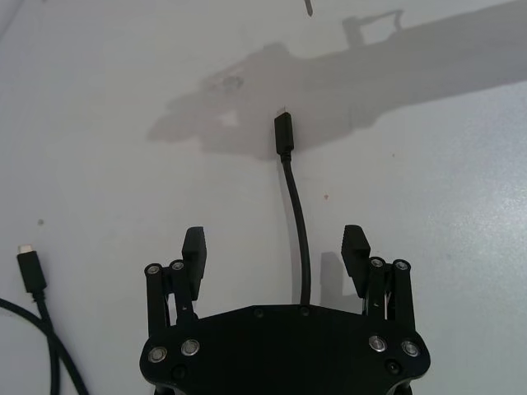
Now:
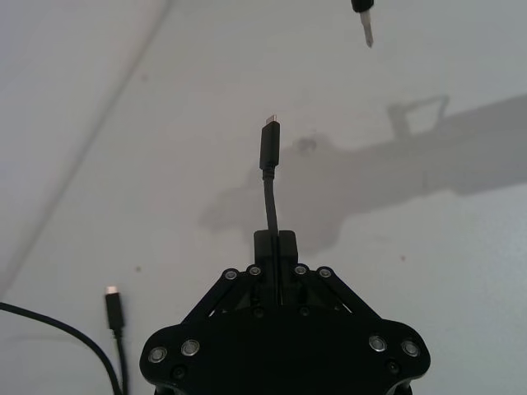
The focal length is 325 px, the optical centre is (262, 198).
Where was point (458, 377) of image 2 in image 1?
hidden
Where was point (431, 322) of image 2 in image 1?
hidden
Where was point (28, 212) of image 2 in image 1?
out of view
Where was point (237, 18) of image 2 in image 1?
out of view
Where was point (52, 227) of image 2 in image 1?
out of view
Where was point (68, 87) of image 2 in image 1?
out of view
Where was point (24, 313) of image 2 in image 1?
out of view
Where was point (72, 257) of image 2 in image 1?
out of view
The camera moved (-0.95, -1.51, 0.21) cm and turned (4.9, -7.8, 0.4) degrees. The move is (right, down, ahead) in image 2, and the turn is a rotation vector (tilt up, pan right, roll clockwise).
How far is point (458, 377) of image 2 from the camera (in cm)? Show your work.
Same point in image 1: hidden, so can't triangulate
Depth by eye ≈ 15.8 cm
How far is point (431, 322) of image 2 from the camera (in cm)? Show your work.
Same point in image 1: hidden, so can't triangulate
Depth by eye ≈ 17.2 cm
